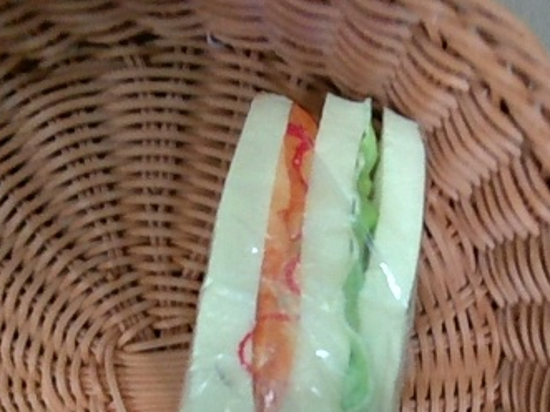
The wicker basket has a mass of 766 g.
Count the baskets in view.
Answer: There is one basket in view.
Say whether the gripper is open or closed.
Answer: The gripper can't be seen in this photo, so there's no telling whether it is open or closed.
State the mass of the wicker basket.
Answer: The wicker basket has a mass of 766 g.
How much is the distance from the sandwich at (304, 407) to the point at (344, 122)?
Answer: 78 mm
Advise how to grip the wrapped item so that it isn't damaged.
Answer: Grip it gently, without squeezing.
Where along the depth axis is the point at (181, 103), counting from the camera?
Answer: 208 mm
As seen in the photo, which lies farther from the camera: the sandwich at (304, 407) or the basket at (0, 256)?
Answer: the basket
